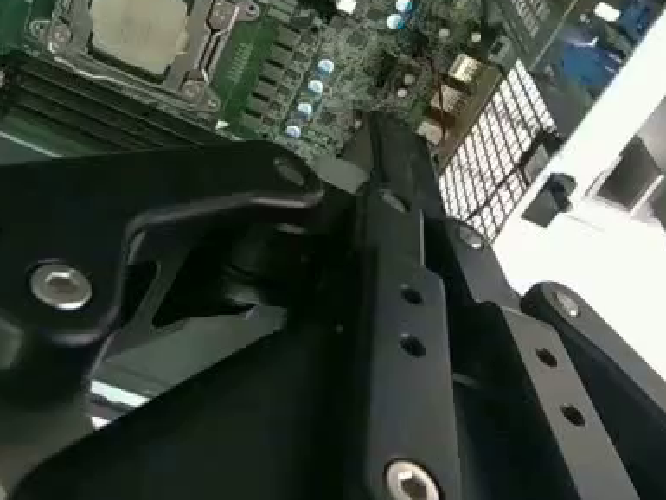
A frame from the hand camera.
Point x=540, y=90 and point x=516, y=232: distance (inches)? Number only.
2.9
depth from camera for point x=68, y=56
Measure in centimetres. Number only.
34.5
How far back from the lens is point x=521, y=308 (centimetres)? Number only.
12.0
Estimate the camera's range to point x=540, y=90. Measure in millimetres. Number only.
263
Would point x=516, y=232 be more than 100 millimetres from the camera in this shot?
yes
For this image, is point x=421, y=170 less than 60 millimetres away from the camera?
no
